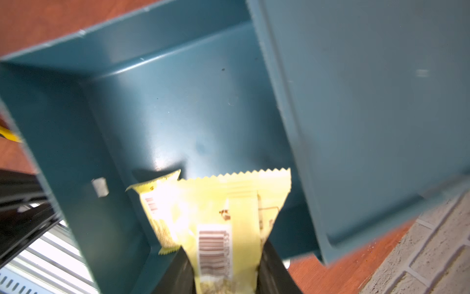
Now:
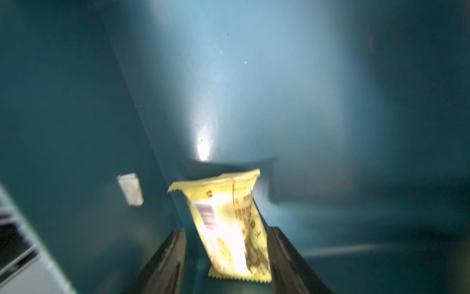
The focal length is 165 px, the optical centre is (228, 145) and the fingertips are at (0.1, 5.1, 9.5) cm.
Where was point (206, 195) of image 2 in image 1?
[149, 189]
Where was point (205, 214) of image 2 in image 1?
[150, 202]
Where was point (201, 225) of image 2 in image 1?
[149, 212]
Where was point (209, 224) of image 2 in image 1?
[153, 210]
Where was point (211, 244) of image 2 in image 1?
[157, 225]
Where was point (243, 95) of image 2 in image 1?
[170, 130]
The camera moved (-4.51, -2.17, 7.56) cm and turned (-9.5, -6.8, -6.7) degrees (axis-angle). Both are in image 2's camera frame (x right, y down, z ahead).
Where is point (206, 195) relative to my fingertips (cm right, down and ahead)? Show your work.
Match in image 1: (149, 189)
Lens distortion: small
With the camera's turn undone = (149, 189) rotated by (9.5, 6.8, 6.7) degrees = (171, 152)
Parallax in y = 152 - 195 = -43 px
Pixels from centre = 152 - 145 = 7 px
Depth = (focal length × move down - pixels from centre × move ahead) / parallax = (165 × (-2.17) - 7 × 7.56) / (-43) = (-358.05 - 52.92) / (-43) = -410.97 / (-43) = 9.6 cm
Right of the camera ≈ -1.3 cm
Down from the camera ≈ 2.7 cm
From the fingertips = (right, down, depth) - fingertips = (-1.3, 2.7, 9.6) - (0.1, 5.1, 9.5) = (-1.4, -2.4, 0.1) cm
Would closing now pinch that exact spot? no
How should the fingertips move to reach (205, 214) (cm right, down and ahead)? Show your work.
Match in image 1: (150, 202)
Lens distortion: small
With the camera's turn undone = (150, 202) rotated by (9.5, 6.8, 6.7) degrees = (171, 163)
Parallax in y = 163 - 214 = -51 px
Pixels from centre = 163 - 145 = 18 px
Depth = (focal length × move down - pixels from centre × move ahead) / parallax = (165 × (-2.17) - 18 × 7.56) / (-51) = (-358.05 - 136.08) / (-51) = -494.13 / (-51) = 9.7 cm
Right of the camera ≈ -1.3 cm
Down from the camera ≈ 3.8 cm
From the fingertips = (right, down, depth) - fingertips = (-1.3, 3.8, 9.7) - (0.1, 5.1, 9.5) = (-1.4, -1.3, 0.2) cm
Would closing now pinch that exact spot? maybe
